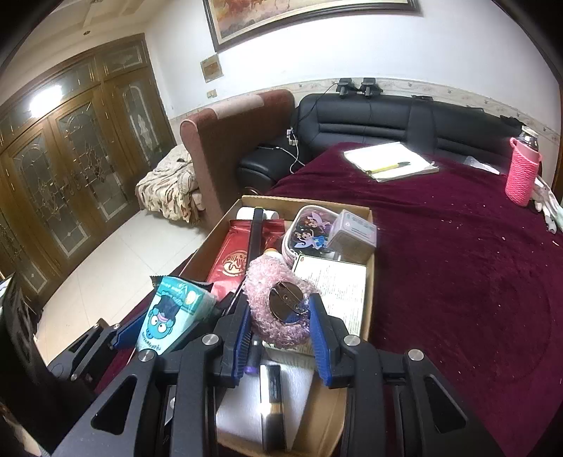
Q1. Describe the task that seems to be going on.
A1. The gripper seems to be picking up or placing a fuzzy pink item over a box of assorted things.

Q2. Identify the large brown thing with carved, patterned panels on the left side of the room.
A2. It is a set of wooden doors with decorative glass panels.

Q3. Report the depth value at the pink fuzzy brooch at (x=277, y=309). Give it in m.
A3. 0.11m, roughly.

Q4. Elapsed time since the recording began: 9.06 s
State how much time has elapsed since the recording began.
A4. 9.06 s

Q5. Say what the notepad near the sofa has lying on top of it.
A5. A yellow pen or pencil

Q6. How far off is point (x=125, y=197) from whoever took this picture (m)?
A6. Maybe 2.37m.

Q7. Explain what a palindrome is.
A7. A palindrome is a word or phrase that reads the same forwards and backwards.

